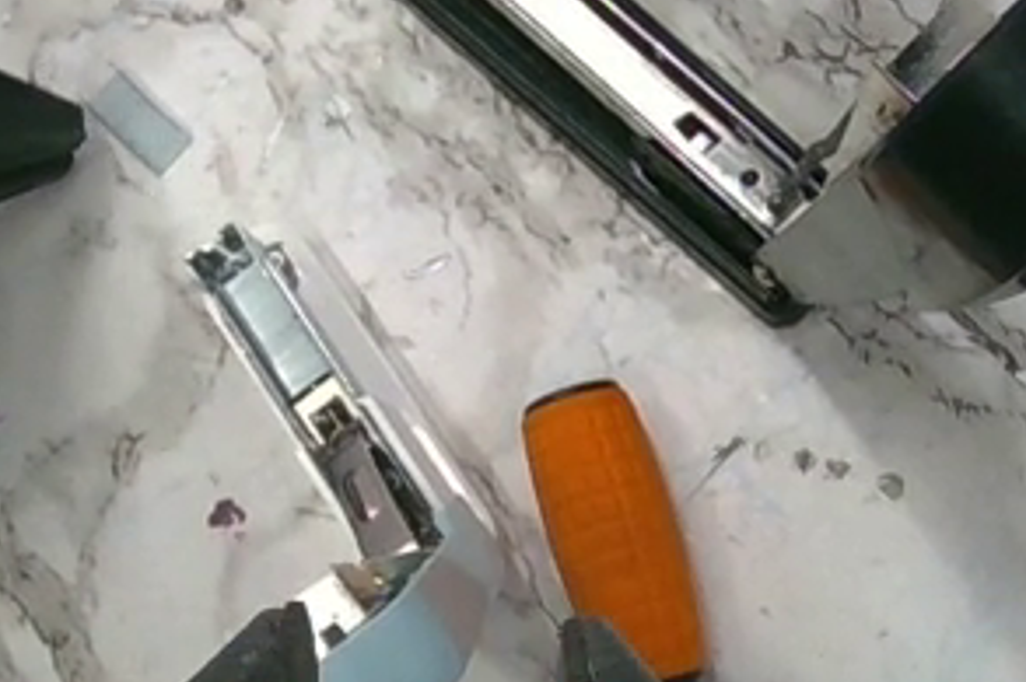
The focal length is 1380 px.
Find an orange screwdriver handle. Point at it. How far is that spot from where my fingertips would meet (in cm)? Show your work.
Where the fingertips would meet: at (429, 651), depth ≈ 14.9 cm
Orange screwdriver handle: at (600, 487), depth ≈ 28.2 cm
Ahead = object depth - fingertip depth = 28.2 - 14.9 = 13.3 cm
Right of the fingertips ≈ 3.0 cm
Down from the fingertips ≈ -1.6 cm
Straight-line distance = sqrt(ahead^2 + right^2 + down^2) = sqrt(13.3^2 + 3.0^2 + (-1.6)^2) = 13.7 cm
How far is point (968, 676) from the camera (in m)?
0.279
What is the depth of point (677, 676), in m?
0.295
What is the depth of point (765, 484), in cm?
29.8
